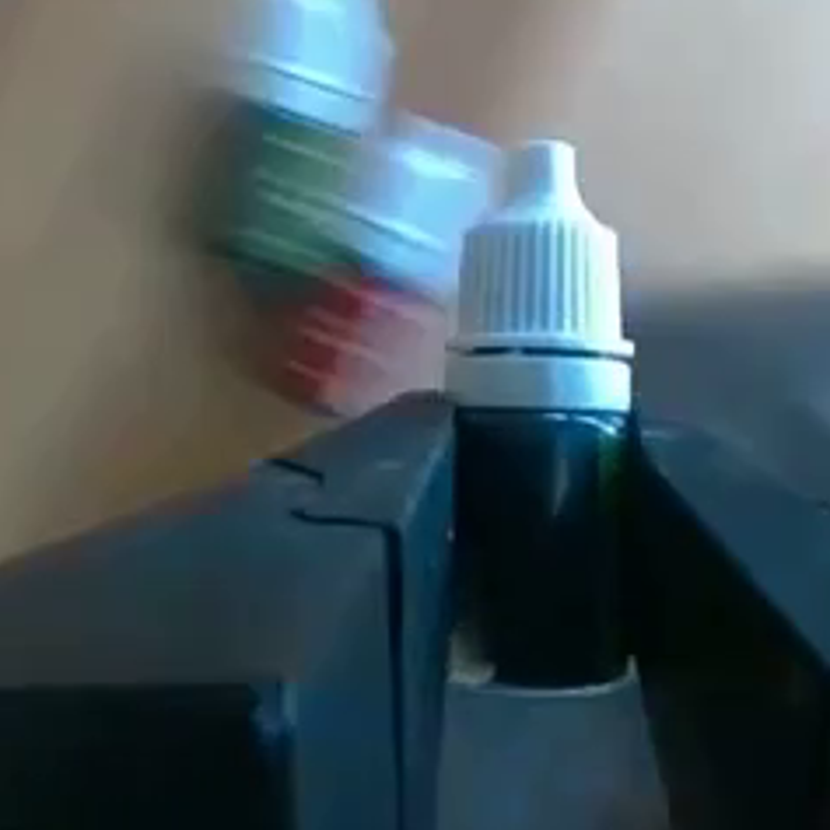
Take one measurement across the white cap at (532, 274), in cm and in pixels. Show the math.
True size ≈ 1.4 cm
Edge pixels: (460, 274), (618, 274)
Size in pixels = 618 - 460 = 158 px
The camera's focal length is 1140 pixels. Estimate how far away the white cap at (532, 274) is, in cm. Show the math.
Distance = focal length * true size / size in pixels = 1140 * 1.4 / 158 = 10.1 cm
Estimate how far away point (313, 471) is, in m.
0.08
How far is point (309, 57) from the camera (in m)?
0.16
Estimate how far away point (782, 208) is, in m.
0.21
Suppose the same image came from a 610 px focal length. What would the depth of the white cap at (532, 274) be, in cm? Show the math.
Distance = focal length * true size / size in pixels = 610 * 1.4 / 158 = 5.4 cm
